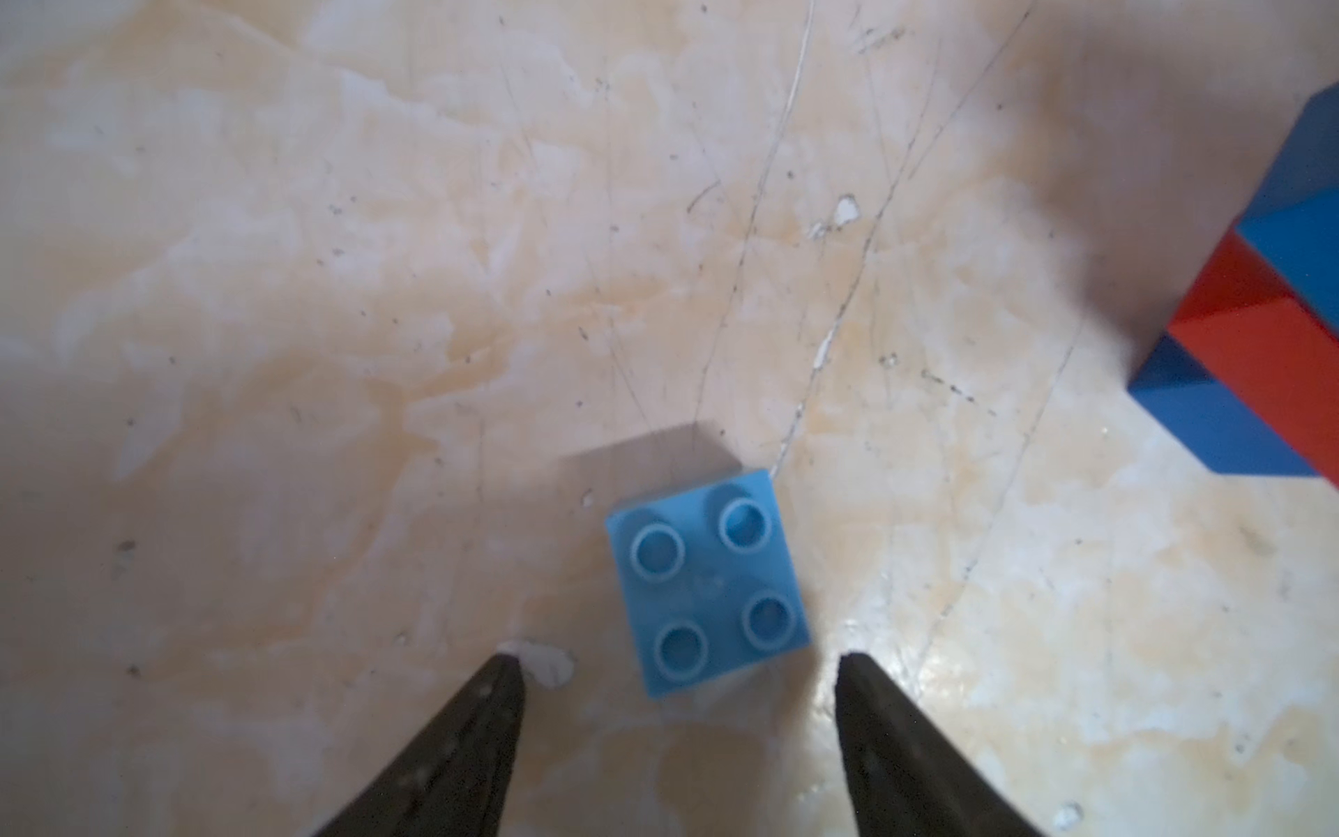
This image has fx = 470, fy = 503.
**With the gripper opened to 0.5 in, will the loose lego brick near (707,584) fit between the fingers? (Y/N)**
N

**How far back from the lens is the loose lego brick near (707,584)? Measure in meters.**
Its depth is about 0.084 m.

